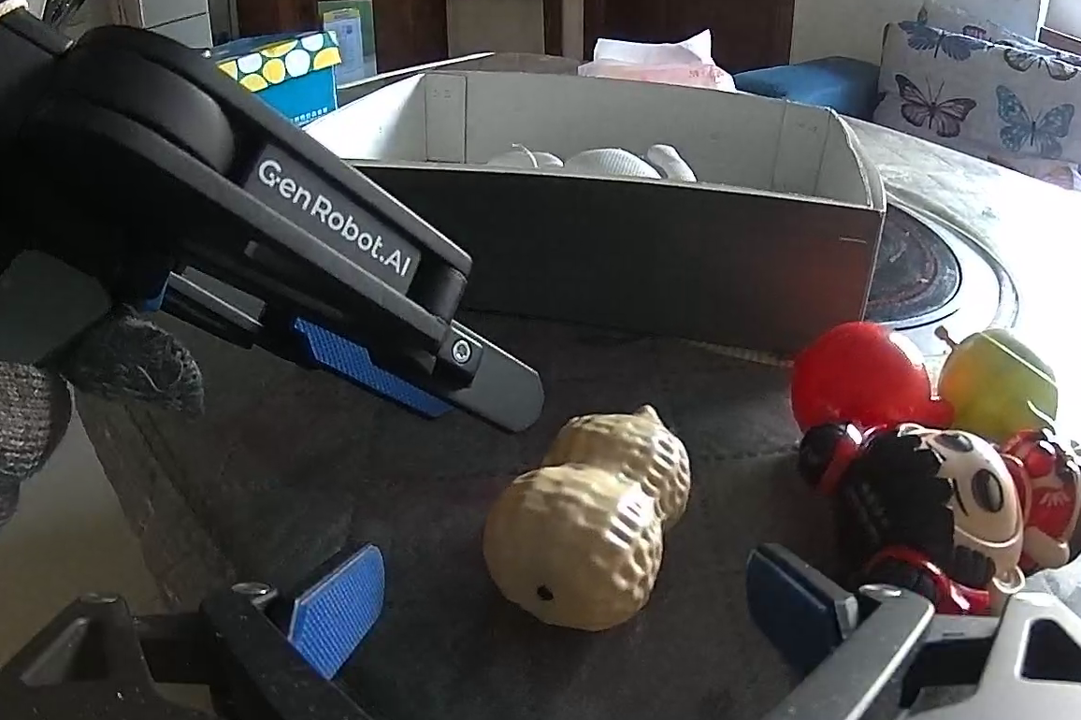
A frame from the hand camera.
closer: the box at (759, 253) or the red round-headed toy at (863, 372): the red round-headed toy
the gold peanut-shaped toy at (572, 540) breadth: 3.9 cm
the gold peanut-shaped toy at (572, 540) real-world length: 6.2 cm
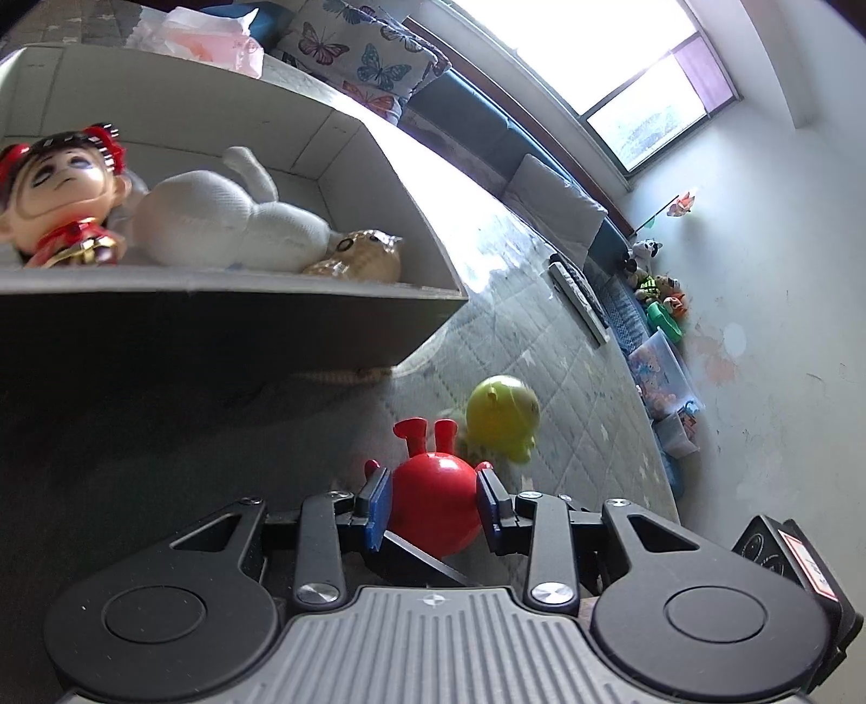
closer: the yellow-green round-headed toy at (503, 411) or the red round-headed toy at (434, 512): the red round-headed toy
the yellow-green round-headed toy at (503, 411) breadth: 4.6 cm
